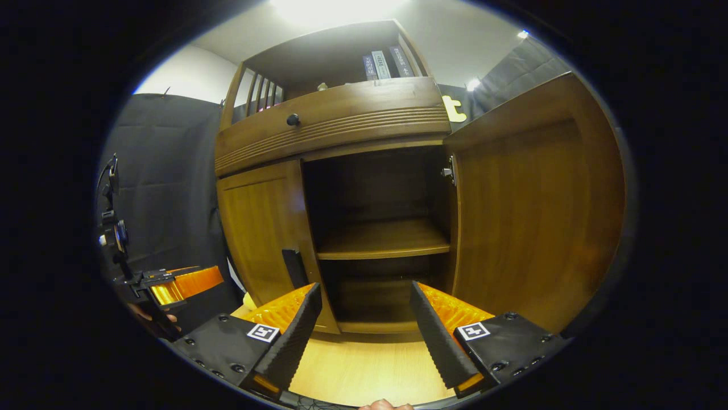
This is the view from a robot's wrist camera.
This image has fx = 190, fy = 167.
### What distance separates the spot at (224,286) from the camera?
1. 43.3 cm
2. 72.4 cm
2. 72.4 cm

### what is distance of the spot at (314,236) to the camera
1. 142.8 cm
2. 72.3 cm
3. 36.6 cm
3. 36.6 cm

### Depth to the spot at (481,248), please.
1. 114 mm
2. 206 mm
2. 206 mm

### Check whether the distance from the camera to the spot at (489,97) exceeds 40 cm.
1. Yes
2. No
1. Yes

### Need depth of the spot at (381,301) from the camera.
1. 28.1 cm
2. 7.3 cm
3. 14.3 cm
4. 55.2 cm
4. 55.2 cm

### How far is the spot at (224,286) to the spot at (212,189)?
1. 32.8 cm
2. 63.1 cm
2. 63.1 cm

